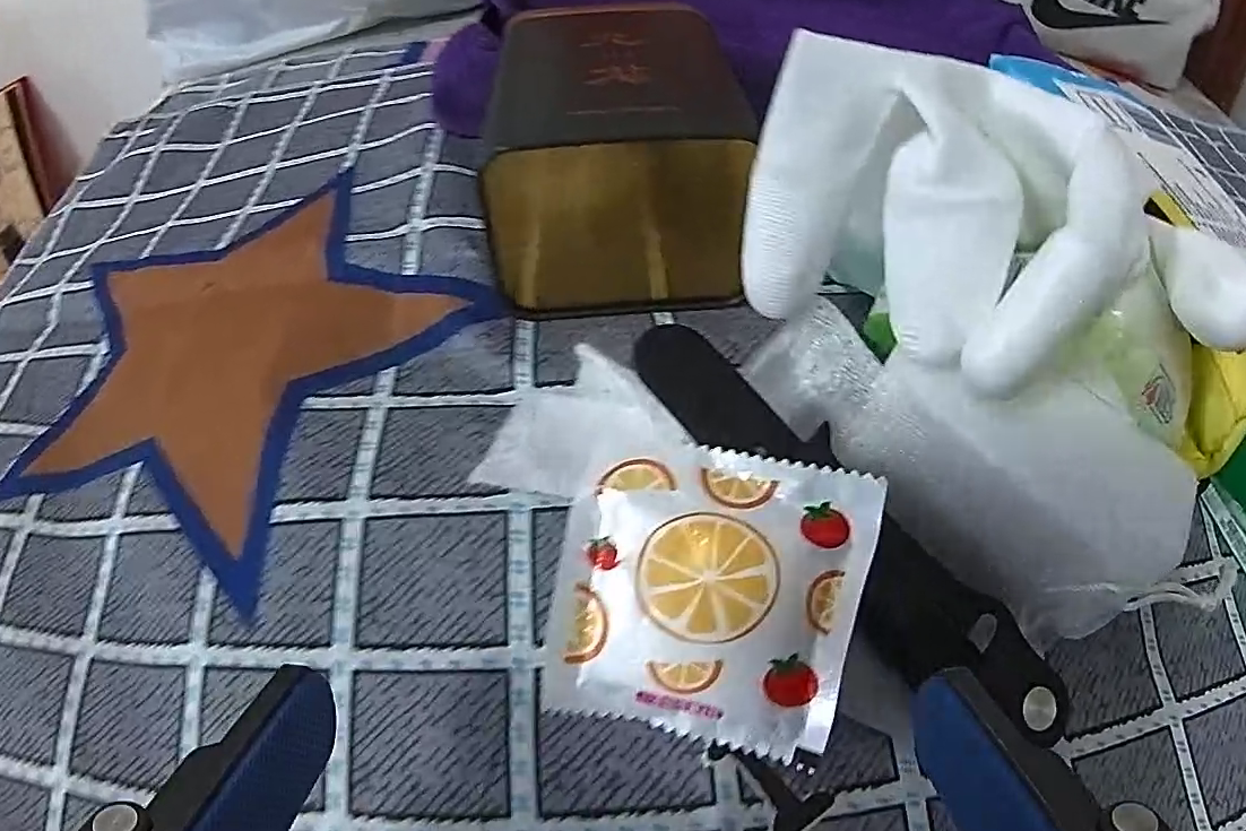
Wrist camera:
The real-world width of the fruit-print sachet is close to 62 mm.
